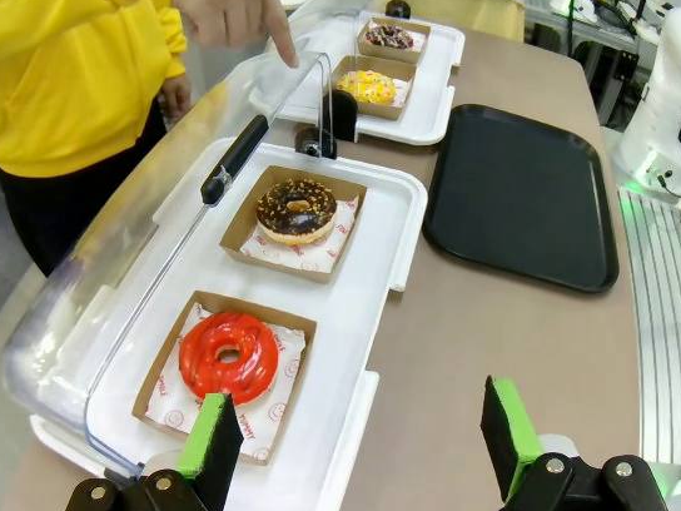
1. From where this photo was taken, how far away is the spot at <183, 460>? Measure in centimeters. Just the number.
10.1
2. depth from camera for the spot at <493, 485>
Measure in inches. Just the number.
14.1
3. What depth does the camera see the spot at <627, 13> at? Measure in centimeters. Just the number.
158.8
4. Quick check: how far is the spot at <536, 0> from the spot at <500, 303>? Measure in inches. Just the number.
68.2
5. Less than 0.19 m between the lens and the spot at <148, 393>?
Nope
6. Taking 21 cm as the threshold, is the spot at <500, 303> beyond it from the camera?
Yep
